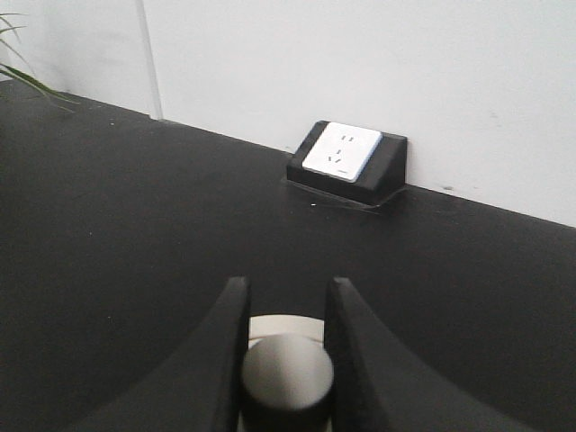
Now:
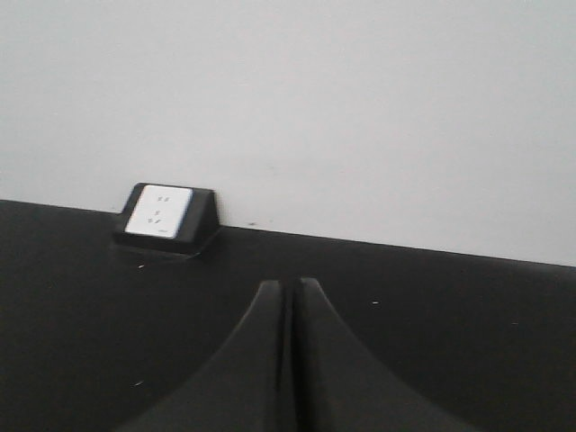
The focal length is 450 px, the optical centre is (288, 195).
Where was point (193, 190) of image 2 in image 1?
[382, 134]
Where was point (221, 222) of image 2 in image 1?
[408, 179]
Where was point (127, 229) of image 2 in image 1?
[304, 164]
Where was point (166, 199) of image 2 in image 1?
[351, 139]
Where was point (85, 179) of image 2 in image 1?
[266, 111]
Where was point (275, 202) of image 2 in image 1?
[490, 163]
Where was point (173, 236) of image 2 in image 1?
[353, 179]
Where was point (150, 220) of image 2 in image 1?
[330, 159]
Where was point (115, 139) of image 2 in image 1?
[309, 66]
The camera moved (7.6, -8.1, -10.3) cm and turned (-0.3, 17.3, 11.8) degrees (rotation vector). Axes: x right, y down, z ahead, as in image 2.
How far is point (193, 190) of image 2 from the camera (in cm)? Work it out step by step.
In image 1: (382, 134)
Lens distortion: small
Corrected for the turn = (382, 134) rotated by (0.3, -17.3, -11.8) degrees = (231, 129)
Disparity in y = 129 - 190 = -61 px
Pixels from centre = 129 - 195 = -66 px
Depth = (focal length * move down - pixels from centre * move ahead) / disparity = (450 * (-8.1) - (-66) * (-10.3)) / (-61) = (-3645 - 679.8) / (-61) = -4324.8 / (-61) = 70.9 cm
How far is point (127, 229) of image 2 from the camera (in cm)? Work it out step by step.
In image 1: (304, 164)
Lens distortion: small
Corrected for the turn = (304, 164) rotated by (0.3, -17.3, -11.8) degrees = (159, 172)
Disparity in y = 172 - 229 = -57 px
Pixels from centre = 172 - 195 = -23 px
Depth = (focal length * move down - pixels from centre * move ahead) / disparity = (450 * (-8.1) - (-23) * (-10.3)) / (-57) = (-3645 - 236.9) / (-57) = -3881.9 / (-57) = 68.1 cm
